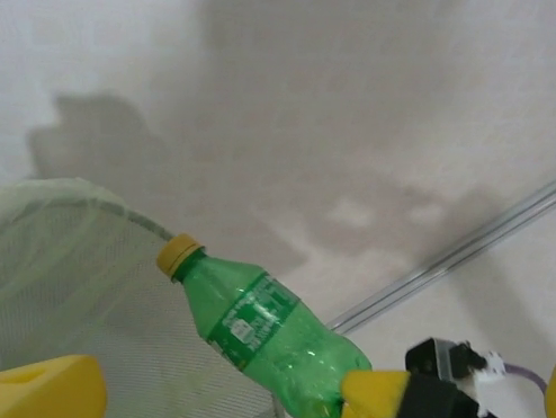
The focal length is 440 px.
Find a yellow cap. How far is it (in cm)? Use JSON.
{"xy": [179, 254], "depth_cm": 29.0}
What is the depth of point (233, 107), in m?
0.487
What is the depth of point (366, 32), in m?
0.465
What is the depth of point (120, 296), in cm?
40.4
